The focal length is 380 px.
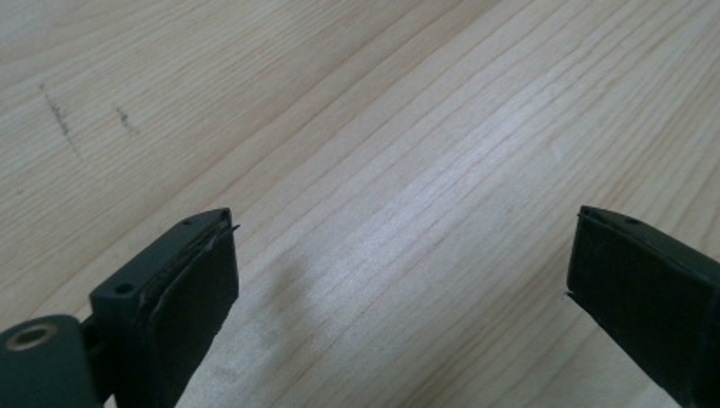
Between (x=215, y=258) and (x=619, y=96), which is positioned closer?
(x=215, y=258)

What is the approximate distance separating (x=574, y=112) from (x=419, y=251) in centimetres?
7.5

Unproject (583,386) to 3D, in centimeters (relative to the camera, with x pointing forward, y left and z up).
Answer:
(10.7, -6.3, -5.2)

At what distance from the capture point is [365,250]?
0.405 feet

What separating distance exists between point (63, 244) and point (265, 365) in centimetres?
8.4

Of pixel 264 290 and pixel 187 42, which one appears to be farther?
pixel 187 42

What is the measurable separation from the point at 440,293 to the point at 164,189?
0.336 ft

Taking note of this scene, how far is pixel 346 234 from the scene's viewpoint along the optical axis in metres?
0.125

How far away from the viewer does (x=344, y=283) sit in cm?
12.1

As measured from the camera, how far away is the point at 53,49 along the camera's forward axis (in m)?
0.160

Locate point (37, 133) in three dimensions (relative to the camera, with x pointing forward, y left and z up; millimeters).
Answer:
(147, 126, 28)

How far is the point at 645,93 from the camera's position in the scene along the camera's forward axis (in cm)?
13.3

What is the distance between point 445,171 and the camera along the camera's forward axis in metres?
0.130

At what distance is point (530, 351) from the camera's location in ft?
0.362

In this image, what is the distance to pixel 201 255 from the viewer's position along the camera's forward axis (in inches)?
2.94

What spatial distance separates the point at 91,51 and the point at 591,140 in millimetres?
199

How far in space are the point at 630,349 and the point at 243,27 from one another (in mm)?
166

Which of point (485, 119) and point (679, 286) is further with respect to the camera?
point (485, 119)

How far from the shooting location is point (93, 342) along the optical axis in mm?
58

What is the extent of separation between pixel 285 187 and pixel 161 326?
0.249 feet

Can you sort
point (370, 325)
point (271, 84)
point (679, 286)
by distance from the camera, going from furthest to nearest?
point (271, 84), point (370, 325), point (679, 286)

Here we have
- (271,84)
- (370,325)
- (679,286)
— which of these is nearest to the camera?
(679,286)

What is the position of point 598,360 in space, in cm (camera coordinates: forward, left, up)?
(10.8, -6.9, -4.5)
